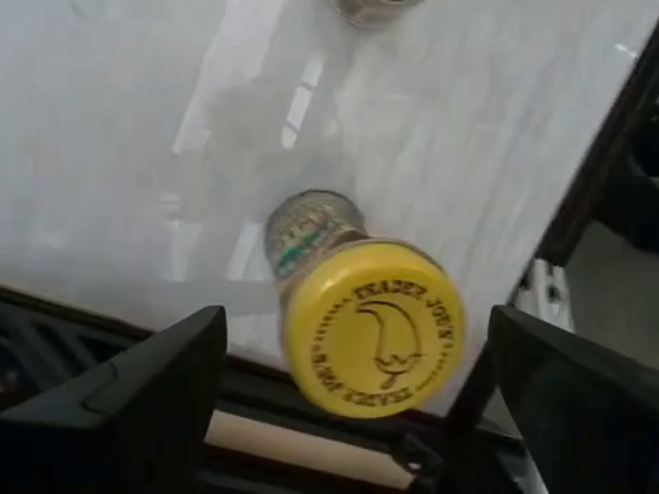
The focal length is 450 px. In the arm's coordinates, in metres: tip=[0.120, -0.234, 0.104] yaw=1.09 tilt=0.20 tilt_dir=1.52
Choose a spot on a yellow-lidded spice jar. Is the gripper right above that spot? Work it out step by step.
Yellow-lidded spice jar: at (359, 309)
Where the gripper would land: (356, 318)
Gap right in the picture ~ 0.000 m
Gap up in the picture ~ 0.002 m
Picture right, in the arm's axes = (cos(yaw), sin(yaw)) = (cos(1.09), sin(1.09)) = (0.462, 0.887)
Picture up, in the arm's axes = (-sin(yaw), cos(yaw)) = (-0.887, 0.462)
Move = gap right * picture right + gap up * picture up = 0.000 * (0.462, 0.887) + 0.002 * (-0.887, 0.462) = (-0.002, 0.001) m
Goal = tip + move = (0.120, -0.234) + (-0.002, 0.001) = (0.118, -0.233) m
Length of the move = sqrt((-0.002)**2 + 0.001**2) = 0.002 m
Lined up (within 0.02 m)? 0.002 < 0.02, so yes
